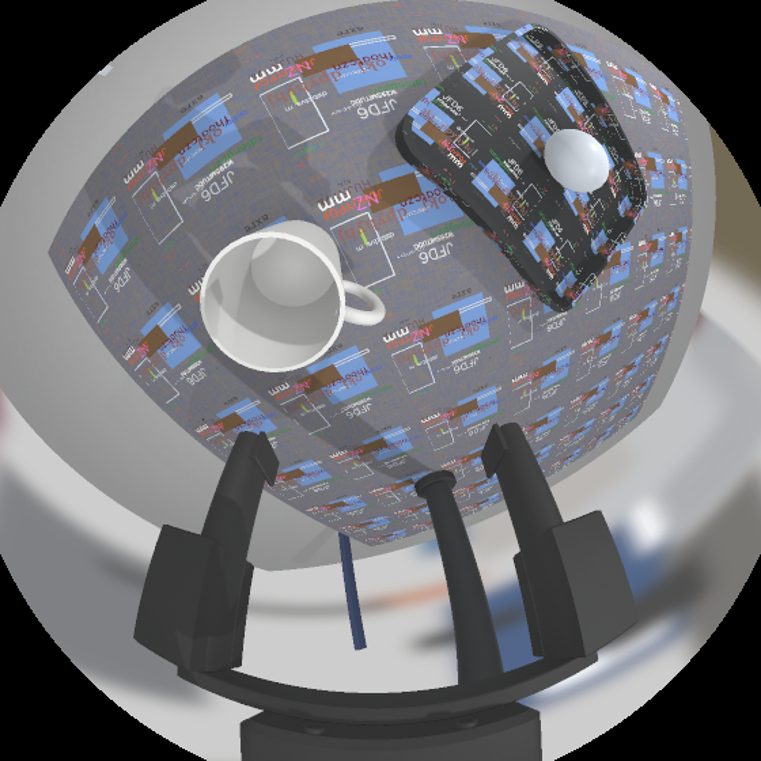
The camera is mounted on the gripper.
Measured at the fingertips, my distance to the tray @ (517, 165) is 30 cm.
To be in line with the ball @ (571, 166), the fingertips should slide 18 cm to the right.
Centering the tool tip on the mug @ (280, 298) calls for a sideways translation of 9 cm to the left.
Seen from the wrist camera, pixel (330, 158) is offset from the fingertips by 4 cm to the left.
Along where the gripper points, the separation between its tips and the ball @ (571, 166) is 15 cm.
